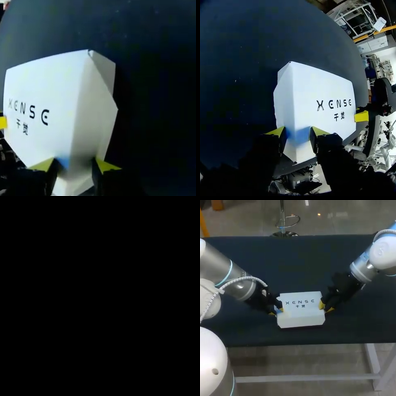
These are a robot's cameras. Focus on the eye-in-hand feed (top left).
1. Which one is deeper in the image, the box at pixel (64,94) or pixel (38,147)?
pixel (38,147)
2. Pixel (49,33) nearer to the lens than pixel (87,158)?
No.
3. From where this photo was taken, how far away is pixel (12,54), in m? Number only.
0.278
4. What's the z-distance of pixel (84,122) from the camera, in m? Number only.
0.099
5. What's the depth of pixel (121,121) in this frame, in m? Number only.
0.119
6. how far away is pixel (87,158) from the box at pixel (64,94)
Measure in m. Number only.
0.062
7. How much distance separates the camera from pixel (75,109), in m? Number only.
0.094
